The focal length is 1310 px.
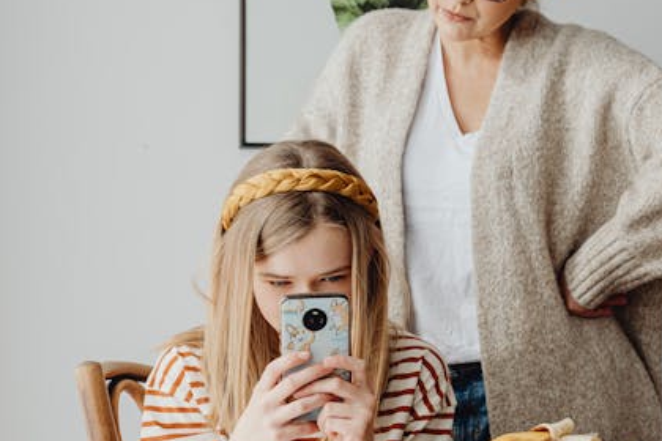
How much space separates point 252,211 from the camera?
1472 mm

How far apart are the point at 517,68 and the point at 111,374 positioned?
0.72 metres

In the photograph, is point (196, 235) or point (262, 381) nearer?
point (262, 381)

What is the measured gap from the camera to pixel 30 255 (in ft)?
7.72

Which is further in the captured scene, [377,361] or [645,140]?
[645,140]

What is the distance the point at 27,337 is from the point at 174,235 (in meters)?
0.31

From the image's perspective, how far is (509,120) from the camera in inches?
72.6

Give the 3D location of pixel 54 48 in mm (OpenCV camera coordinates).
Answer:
(-494, -310, 2383)

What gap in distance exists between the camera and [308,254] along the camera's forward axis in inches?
56.8

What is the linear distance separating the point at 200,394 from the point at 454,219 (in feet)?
1.73

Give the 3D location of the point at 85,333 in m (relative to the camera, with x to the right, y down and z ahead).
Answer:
(-0.43, 0.20, 2.37)

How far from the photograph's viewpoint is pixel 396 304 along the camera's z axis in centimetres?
183

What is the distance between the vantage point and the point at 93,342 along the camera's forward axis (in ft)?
7.77

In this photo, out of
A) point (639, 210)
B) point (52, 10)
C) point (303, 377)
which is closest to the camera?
point (303, 377)

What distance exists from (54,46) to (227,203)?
3.26ft

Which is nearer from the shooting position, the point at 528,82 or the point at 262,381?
the point at 262,381

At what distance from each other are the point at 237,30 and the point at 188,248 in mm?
411

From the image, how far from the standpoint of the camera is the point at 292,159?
1.52 metres

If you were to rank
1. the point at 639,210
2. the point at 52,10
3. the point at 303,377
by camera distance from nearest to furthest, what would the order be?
the point at 303,377
the point at 639,210
the point at 52,10

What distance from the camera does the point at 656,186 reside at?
5.90 ft

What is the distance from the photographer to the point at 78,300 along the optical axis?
2.37 metres

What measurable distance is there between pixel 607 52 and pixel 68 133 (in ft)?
3.30

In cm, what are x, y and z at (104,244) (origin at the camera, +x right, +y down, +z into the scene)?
(-40, 4, 238)
